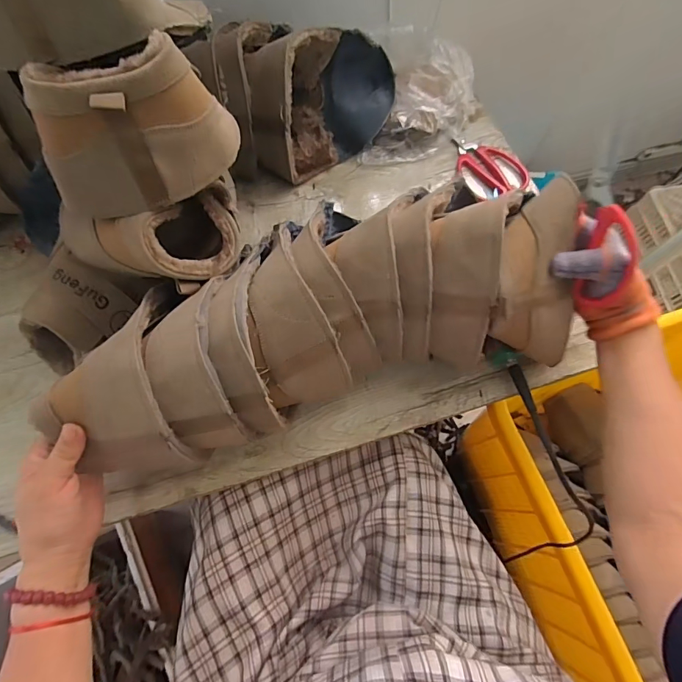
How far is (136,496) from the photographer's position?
1.399ft

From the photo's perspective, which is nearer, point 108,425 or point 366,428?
point 108,425

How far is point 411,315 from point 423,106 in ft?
1.273

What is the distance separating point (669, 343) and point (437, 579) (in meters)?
0.692

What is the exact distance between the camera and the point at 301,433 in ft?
1.497

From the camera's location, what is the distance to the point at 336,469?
493mm

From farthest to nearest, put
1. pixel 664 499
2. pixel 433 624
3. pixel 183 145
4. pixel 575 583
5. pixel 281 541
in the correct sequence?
pixel 575 583 > pixel 281 541 > pixel 433 624 > pixel 664 499 > pixel 183 145

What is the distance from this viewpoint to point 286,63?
0.461 metres

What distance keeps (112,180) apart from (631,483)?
0.499 metres

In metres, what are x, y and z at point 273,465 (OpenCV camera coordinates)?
(-0.073, 0.131, 0.442)

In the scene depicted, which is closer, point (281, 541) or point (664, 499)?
point (664, 499)

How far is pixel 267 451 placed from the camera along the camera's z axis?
44.5 cm

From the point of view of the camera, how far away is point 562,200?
0.385 meters

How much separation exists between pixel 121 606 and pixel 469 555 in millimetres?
590

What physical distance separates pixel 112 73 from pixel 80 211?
128 mm

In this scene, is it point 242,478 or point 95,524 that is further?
point 242,478

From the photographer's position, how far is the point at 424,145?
61.7 cm

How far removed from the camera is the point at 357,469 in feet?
1.639

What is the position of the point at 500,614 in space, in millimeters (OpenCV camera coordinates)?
(162, 279, 442)

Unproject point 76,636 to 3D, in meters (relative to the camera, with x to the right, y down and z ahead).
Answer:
(-0.211, 0.235, 0.333)

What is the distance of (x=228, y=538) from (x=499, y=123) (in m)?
1.151

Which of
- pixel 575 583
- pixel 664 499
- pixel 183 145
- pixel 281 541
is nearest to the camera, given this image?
pixel 183 145

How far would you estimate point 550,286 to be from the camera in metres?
0.398
